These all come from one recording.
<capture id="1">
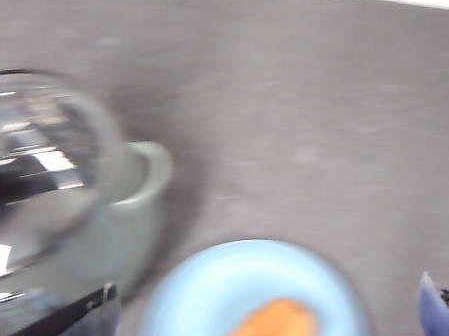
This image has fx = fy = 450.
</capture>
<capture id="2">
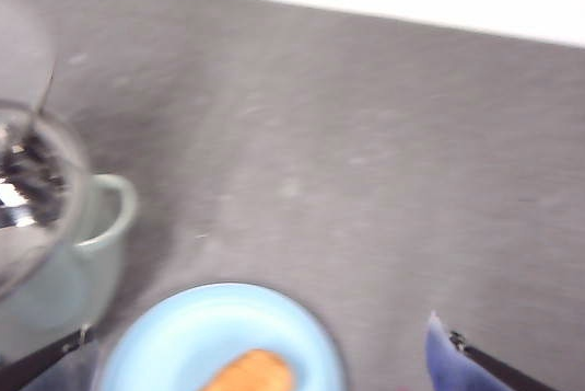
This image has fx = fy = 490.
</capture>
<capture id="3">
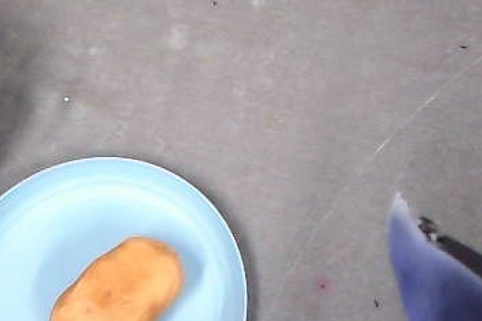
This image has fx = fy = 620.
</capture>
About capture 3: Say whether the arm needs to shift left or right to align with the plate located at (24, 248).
left

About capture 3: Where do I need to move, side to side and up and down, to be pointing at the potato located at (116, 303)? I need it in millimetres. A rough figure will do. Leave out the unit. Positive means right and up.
[-41, -173]

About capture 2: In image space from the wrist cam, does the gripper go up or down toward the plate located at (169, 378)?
down

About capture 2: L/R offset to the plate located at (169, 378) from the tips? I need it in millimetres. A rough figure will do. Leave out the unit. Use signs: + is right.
-82

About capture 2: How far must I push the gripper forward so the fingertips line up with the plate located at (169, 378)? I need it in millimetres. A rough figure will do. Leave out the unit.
247

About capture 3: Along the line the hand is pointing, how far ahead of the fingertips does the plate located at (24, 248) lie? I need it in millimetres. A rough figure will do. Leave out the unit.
262

